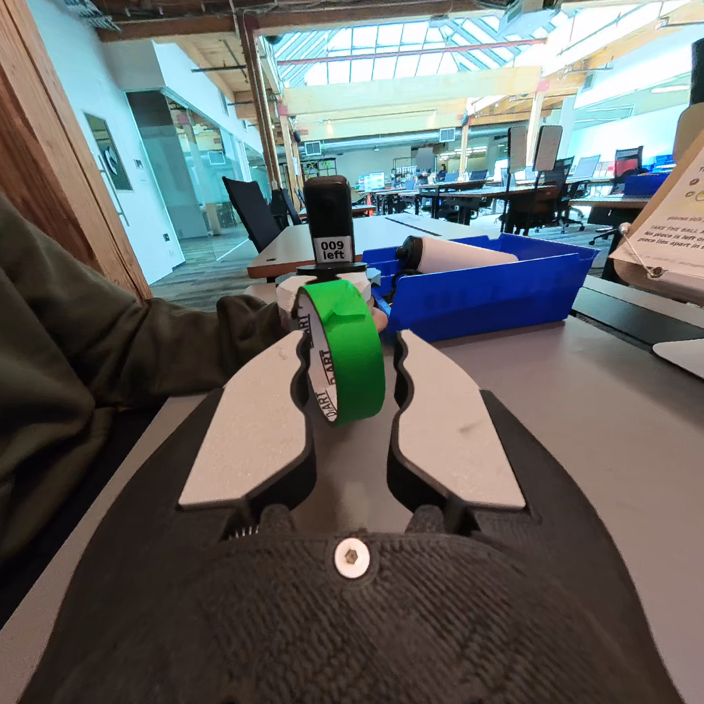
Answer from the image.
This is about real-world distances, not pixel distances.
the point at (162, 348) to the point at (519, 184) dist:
437.1 centimeters
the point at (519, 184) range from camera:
353.1 centimeters
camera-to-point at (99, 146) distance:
353.5 centimeters
